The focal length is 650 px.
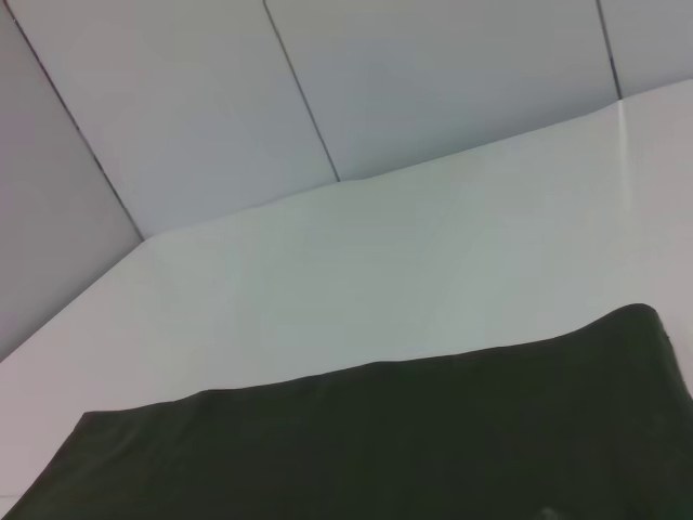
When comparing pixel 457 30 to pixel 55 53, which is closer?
pixel 457 30

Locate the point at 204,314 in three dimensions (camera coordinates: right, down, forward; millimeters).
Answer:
(-168, 60, 744)

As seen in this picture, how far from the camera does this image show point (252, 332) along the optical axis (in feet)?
2.129

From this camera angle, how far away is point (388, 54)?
865 millimetres

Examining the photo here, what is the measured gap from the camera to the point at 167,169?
106.4 cm

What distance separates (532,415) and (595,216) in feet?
0.828

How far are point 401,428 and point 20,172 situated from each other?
0.786 m

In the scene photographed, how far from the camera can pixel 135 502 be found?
1.553ft

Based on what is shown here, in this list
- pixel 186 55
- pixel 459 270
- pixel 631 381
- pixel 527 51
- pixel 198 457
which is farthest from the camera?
pixel 186 55

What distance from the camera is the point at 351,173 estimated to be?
97.2cm

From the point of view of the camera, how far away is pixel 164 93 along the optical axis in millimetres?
992

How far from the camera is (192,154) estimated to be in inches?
40.76

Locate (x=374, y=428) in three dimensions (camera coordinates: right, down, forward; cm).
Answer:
(1.4, 11.0, 43.3)

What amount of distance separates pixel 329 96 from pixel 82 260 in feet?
1.549

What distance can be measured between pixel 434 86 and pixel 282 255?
302 mm

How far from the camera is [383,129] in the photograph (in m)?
0.921

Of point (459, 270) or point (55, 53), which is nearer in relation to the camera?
point (459, 270)

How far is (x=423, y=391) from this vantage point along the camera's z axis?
446 mm

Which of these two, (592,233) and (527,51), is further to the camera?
(527,51)

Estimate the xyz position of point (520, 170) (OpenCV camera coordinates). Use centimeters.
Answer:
(18.9, -10.2, 74.1)

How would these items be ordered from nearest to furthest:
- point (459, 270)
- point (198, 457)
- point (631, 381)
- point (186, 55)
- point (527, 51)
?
1. point (631, 381)
2. point (198, 457)
3. point (459, 270)
4. point (527, 51)
5. point (186, 55)

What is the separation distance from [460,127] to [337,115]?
17.5 centimetres

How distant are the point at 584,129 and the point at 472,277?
325 millimetres
